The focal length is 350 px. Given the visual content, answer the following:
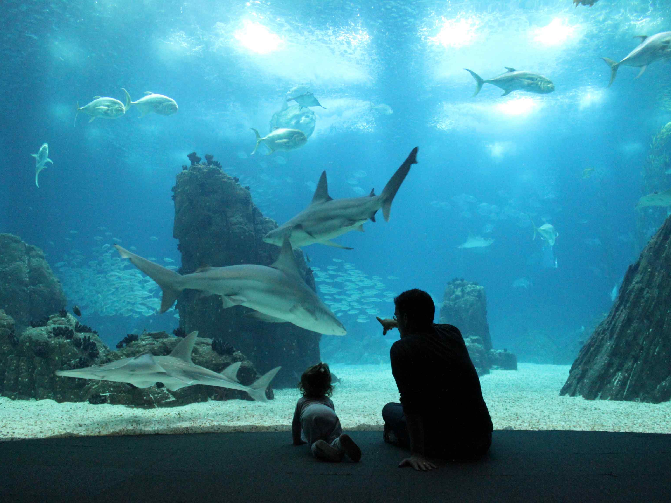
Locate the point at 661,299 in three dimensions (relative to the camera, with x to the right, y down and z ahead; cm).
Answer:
(622, 92, 645)

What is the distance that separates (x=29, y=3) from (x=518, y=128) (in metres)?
36.0

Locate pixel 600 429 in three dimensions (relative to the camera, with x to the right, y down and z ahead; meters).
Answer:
(3.09, 2.07, 3.95)

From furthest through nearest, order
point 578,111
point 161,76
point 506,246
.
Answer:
point 506,246 > point 578,111 > point 161,76

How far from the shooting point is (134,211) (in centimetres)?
6374

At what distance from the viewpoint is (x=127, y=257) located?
386 centimetres

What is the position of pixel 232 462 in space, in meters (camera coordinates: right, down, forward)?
(-0.77, 1.58, 2.62)

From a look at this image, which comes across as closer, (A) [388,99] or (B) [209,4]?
(B) [209,4]

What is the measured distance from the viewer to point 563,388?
7479 mm

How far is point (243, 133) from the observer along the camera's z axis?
3271 cm

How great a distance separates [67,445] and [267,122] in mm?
28852

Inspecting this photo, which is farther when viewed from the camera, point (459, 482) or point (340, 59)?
point (340, 59)

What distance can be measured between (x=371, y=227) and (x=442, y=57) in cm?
4392

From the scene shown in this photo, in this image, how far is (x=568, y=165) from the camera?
49371 mm

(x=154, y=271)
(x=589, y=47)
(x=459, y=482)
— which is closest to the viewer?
(x=459, y=482)

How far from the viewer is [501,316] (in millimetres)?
47437

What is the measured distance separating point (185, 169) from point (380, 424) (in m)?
9.37

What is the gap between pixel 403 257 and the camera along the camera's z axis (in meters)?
79.5

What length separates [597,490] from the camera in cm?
197

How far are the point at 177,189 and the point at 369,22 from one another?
13.3 m

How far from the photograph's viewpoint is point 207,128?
103 ft

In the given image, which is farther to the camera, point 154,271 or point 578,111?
point 578,111

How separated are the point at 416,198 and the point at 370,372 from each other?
5461cm
